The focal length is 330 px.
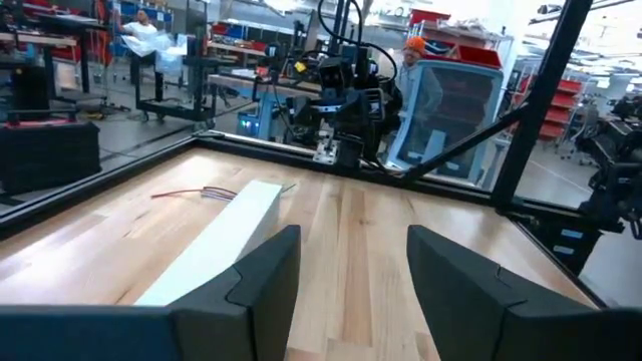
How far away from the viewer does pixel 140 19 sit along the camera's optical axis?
3.218 metres

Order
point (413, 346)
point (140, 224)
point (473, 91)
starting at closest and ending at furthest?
point (413, 346) → point (140, 224) → point (473, 91)

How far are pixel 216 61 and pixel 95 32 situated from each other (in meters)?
1.437

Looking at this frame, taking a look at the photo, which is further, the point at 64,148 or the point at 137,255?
the point at 64,148

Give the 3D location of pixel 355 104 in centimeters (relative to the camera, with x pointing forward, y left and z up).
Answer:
(56.6, -5.6, 13.7)

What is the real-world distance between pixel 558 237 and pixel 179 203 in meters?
0.764

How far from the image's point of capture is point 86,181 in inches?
17.70

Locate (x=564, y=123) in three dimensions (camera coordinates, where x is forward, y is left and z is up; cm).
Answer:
(336.6, -252.0, 62.3)

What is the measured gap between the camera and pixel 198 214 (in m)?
0.446

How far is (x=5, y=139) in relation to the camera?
1983 millimetres

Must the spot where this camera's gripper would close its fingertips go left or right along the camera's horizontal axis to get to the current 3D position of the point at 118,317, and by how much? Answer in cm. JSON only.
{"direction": "left", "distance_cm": 3.2}

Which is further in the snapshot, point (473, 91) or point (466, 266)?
point (473, 91)

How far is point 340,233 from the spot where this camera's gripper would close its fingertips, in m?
0.363

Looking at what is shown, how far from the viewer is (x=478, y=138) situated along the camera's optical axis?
2.339ft

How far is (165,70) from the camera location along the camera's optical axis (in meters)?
3.236

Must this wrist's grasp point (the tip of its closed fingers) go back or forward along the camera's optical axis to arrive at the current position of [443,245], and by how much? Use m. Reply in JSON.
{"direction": "back", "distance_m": 0.022}

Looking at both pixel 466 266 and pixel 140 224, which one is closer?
pixel 466 266

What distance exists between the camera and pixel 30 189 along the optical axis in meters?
2.107

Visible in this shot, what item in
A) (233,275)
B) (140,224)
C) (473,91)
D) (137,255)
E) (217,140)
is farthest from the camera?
(473,91)

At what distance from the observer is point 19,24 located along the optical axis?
279.9 centimetres

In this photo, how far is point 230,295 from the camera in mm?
61

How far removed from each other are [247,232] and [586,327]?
0.330 m

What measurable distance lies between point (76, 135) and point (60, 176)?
30.3cm

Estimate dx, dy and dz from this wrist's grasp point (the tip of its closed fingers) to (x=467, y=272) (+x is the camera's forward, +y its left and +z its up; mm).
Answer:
(-38, -22, -1)

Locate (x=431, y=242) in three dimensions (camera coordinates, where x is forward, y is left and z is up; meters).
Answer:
(0.090, -0.030, -0.016)

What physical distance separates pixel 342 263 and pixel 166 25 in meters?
3.641

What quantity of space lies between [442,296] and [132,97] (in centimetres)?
415.6
